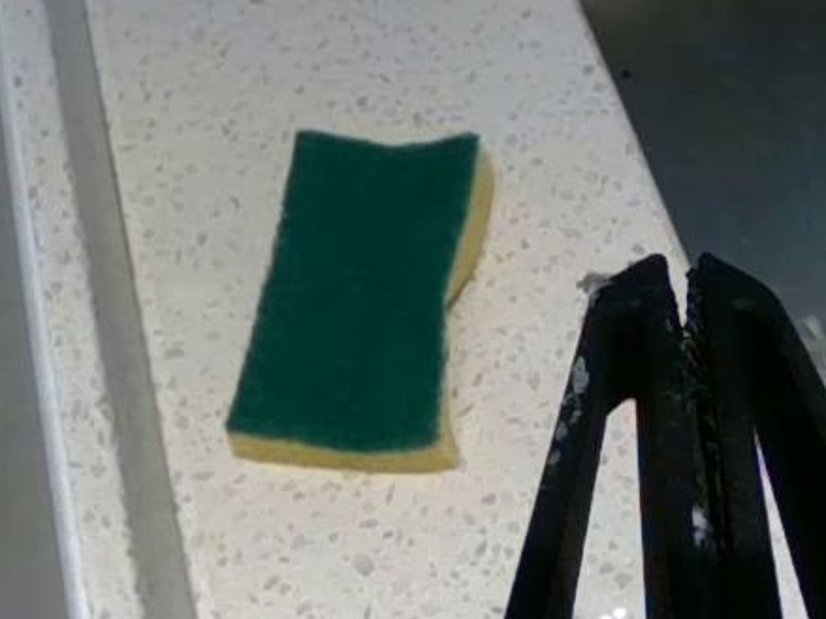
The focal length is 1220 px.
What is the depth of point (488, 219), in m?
0.39
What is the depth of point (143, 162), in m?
0.41
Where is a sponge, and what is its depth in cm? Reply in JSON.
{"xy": [360, 305], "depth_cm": 36.6}
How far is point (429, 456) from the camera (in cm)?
33.9
